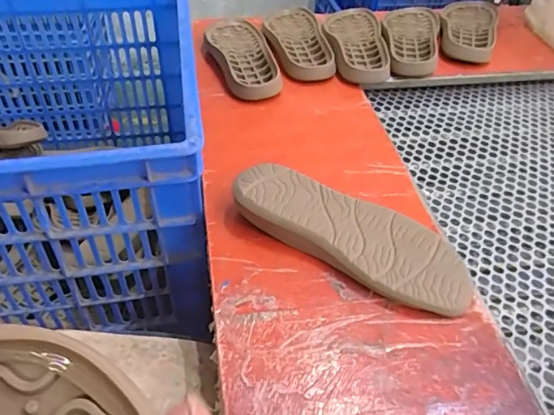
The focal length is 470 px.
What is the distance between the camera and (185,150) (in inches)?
17.01

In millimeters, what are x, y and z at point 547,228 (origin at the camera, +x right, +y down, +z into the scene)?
(310, 25, 564)

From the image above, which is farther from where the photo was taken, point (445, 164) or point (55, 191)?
point (445, 164)

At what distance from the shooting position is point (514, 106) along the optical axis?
74.0cm

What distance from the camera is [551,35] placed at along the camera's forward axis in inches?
32.06

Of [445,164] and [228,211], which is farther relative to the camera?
[445,164]

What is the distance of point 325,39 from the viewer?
2.398ft

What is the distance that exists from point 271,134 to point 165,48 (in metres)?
0.34

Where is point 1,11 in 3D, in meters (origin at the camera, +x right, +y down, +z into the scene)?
(-0.431, -0.306, 0.715)

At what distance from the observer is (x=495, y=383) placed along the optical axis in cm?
37.1

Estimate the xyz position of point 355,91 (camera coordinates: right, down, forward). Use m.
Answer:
(0.108, -0.162, 0.669)

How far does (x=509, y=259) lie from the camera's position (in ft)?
1.73

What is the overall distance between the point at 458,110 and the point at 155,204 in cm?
49.9

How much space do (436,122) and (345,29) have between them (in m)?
0.22

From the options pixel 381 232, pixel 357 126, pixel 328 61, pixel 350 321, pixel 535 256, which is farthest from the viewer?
pixel 328 61

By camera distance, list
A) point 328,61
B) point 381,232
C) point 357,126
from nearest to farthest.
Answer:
point 381,232, point 357,126, point 328,61

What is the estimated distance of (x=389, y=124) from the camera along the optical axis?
2.292ft

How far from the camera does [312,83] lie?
0.68 meters

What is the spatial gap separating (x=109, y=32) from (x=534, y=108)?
680mm

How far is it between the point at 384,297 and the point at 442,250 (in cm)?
7.8

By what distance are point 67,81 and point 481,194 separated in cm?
68.5

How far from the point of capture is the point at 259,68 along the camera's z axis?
26.56 inches
